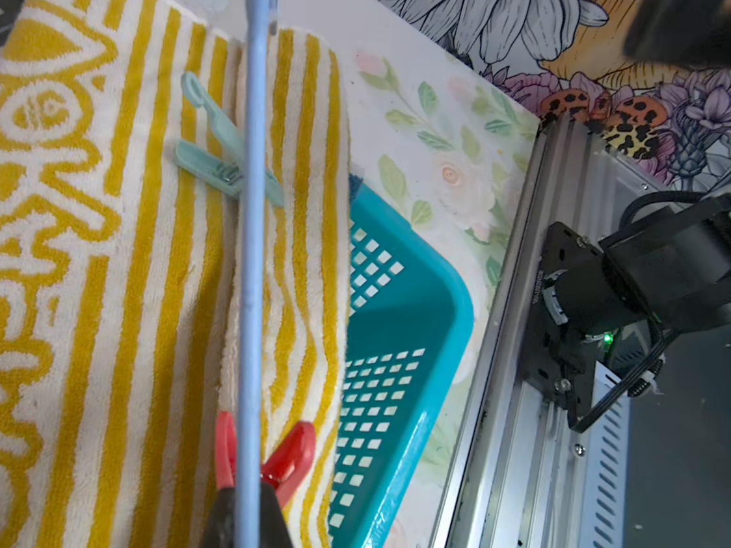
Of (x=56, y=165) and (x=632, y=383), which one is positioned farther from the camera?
(x=632, y=383)

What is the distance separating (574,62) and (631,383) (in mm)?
399

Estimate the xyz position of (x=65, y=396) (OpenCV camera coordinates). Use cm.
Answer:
(-11.4, 4.5, 14.5)

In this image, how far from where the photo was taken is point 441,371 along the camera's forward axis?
0.877 ft

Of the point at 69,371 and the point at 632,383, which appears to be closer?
the point at 69,371

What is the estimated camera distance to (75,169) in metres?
0.17

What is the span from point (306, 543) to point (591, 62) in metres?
0.67

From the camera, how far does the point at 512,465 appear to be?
0.41 meters

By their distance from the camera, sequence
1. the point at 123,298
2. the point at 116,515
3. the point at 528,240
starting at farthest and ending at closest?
1. the point at 528,240
2. the point at 123,298
3. the point at 116,515

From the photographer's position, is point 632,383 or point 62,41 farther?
point 632,383

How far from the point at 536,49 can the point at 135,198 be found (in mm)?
624

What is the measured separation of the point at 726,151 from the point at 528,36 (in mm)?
278

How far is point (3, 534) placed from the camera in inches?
4.83

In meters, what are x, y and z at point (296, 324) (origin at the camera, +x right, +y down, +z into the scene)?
(-0.031, 0.020, 0.187)

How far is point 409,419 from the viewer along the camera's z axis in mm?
245

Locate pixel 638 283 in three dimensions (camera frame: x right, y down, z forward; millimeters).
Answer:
(199, 6, 404)

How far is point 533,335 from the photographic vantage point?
1.533ft

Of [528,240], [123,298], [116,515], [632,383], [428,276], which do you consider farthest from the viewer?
[528,240]

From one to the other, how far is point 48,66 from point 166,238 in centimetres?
9.8

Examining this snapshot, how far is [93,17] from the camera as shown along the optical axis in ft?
0.63

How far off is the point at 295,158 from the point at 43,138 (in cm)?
12.4

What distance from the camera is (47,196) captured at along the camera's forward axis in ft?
0.53

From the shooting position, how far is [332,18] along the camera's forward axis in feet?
1.80
